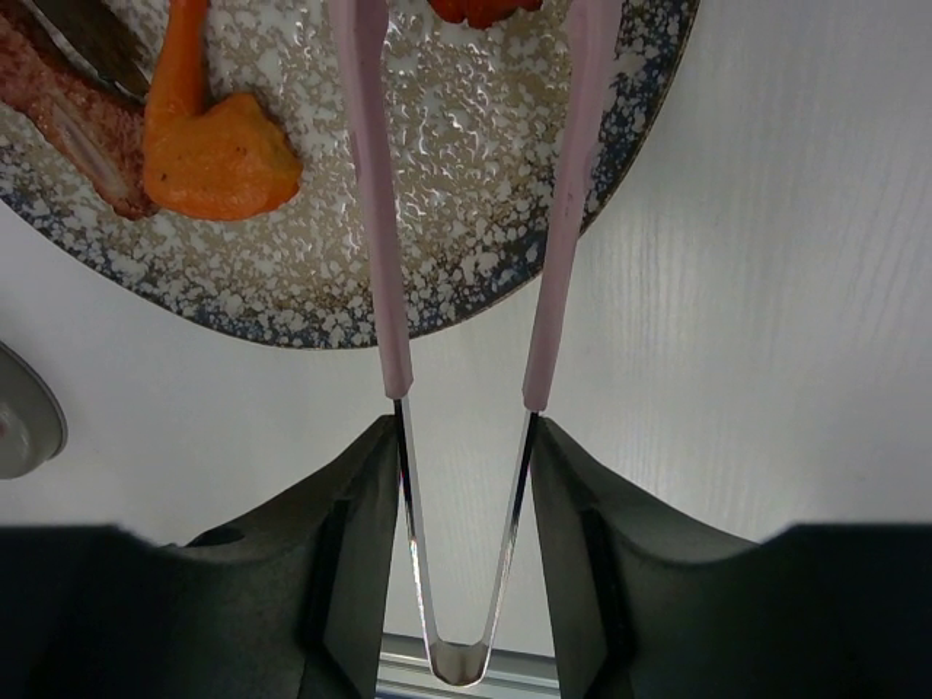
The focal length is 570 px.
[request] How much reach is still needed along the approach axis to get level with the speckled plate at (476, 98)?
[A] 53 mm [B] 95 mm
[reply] B
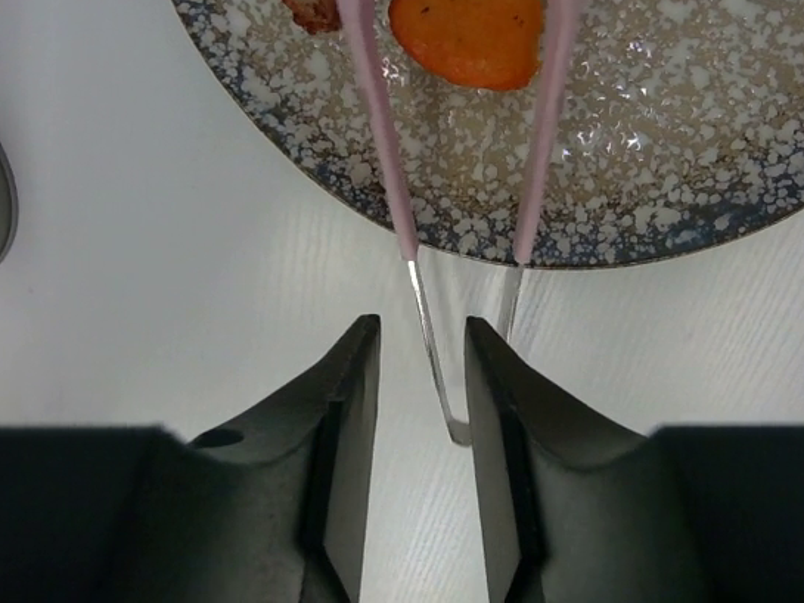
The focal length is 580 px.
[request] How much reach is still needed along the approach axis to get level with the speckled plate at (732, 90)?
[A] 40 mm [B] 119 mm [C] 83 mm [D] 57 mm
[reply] C
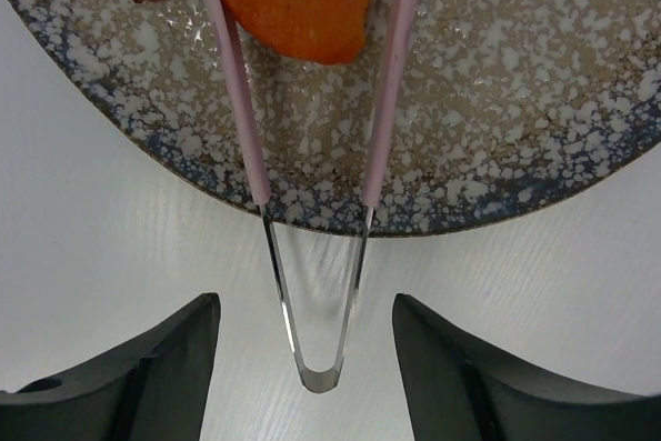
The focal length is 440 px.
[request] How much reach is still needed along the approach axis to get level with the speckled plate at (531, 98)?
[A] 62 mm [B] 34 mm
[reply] A
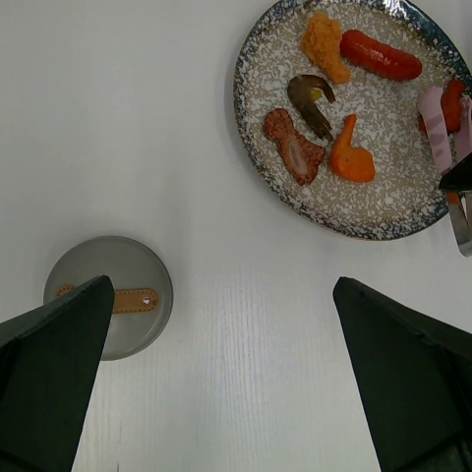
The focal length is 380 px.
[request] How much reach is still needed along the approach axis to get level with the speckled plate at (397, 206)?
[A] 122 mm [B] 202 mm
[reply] B
